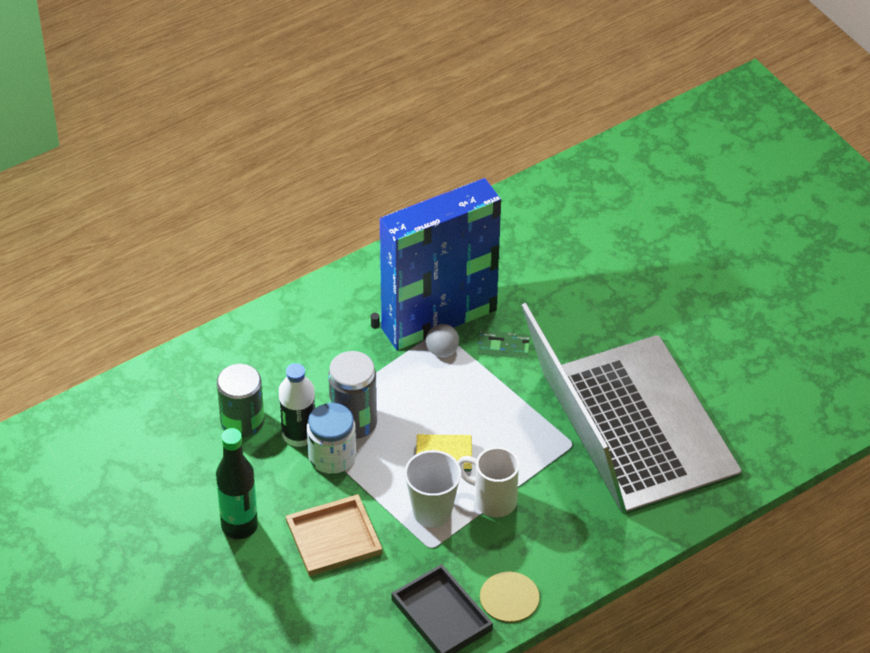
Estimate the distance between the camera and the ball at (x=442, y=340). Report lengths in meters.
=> 4.11 m
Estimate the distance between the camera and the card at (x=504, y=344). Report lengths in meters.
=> 4.18 m
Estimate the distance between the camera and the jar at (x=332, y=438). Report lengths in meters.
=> 3.92 m
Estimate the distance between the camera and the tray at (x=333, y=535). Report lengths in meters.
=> 3.91 m
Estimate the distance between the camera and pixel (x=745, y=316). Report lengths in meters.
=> 4.22 m
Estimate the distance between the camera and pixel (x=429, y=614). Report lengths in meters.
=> 3.81 m
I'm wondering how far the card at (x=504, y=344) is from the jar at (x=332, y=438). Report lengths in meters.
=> 0.41 m
